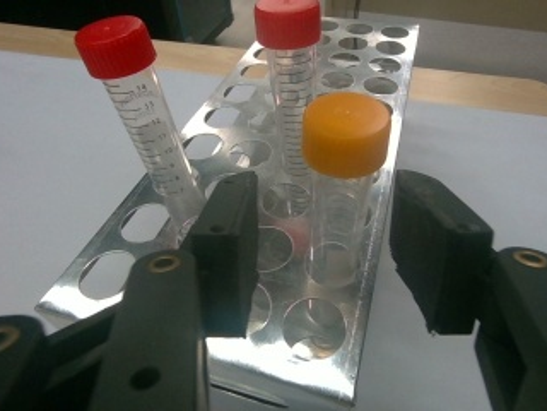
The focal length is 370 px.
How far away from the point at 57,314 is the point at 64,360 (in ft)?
0.18

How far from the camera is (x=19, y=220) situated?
248mm

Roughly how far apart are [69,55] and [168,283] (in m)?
0.48

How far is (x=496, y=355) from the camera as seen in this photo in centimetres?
7.1

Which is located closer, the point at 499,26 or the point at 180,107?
the point at 180,107

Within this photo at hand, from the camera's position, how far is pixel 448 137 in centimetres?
27.9

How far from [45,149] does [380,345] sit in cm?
27.9

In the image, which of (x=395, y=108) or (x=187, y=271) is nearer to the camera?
(x=187, y=271)

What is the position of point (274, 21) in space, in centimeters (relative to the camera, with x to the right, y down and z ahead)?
(0.0, -5.5, 11.2)

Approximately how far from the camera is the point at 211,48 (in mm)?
445

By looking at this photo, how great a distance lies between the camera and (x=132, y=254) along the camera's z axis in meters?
0.12

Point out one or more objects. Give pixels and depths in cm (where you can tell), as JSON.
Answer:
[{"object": "metal rack", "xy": [359, 86]}, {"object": "orange-capped tube", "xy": [346, 161], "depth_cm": 8.3}]

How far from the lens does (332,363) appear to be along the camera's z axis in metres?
0.10

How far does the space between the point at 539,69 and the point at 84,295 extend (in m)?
2.11

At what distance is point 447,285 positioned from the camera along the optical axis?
7.7cm

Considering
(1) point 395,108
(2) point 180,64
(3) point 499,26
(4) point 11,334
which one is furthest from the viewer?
(3) point 499,26

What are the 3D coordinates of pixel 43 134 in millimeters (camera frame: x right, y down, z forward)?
(-184, -57, 310)

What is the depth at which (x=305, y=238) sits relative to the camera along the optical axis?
131 mm
